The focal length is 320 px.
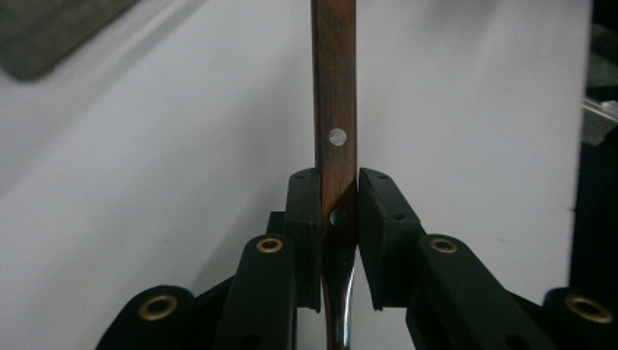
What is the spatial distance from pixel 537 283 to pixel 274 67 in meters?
0.168

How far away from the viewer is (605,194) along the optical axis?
0.865 feet

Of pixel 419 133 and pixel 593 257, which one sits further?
pixel 593 257

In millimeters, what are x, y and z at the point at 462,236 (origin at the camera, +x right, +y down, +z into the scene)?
(72, 29, 147)

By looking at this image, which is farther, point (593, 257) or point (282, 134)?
point (593, 257)

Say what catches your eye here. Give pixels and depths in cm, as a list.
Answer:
- wooden-handled fork (334, 110): 9.3 cm

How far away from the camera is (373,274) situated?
7.8 cm

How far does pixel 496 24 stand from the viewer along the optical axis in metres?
0.218

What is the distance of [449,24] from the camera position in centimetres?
21.3

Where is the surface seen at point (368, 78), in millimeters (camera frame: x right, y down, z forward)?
(34, -56, 183)

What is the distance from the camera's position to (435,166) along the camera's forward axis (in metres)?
0.162

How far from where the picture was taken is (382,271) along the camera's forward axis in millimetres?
74

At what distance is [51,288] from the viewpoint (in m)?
0.119

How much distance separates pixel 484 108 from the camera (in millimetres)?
183

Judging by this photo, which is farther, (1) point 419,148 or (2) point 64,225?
(1) point 419,148

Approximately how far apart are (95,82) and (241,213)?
0.105m

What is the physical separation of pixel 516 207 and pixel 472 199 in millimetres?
23

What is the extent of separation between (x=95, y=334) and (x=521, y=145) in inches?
8.57
